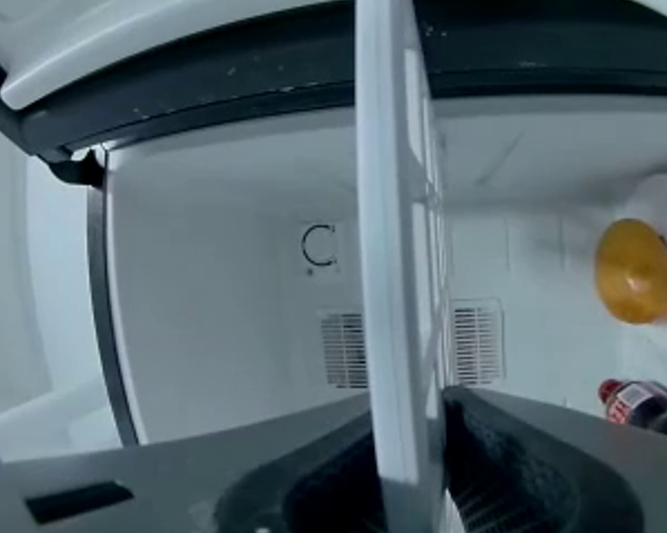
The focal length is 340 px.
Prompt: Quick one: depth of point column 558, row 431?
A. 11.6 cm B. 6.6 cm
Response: B

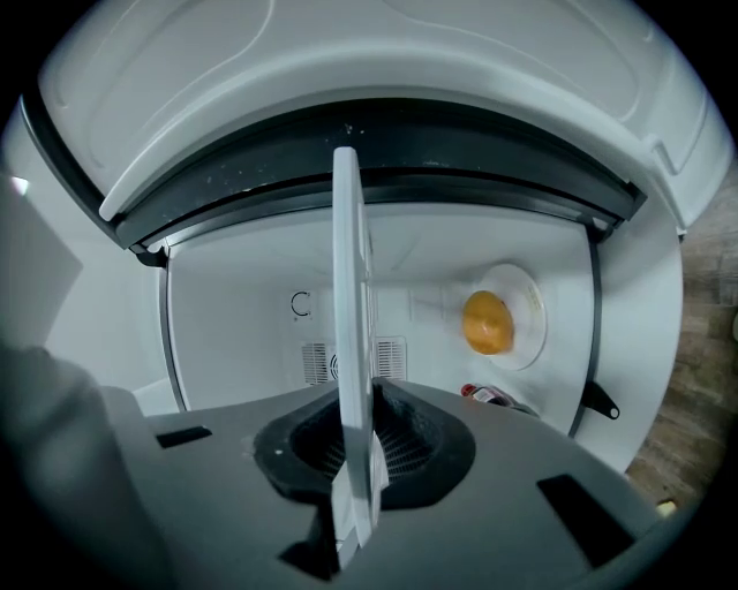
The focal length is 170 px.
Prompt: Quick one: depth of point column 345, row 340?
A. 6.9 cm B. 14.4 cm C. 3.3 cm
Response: A

